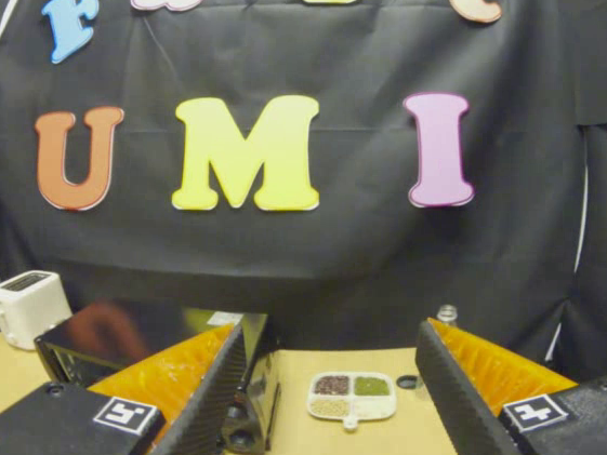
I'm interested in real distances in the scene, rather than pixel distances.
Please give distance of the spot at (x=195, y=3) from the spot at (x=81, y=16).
377 millimeters.
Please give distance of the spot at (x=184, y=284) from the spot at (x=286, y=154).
428 millimeters.
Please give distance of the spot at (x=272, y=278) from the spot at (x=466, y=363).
701 millimeters.
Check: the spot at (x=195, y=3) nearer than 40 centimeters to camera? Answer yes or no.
No.
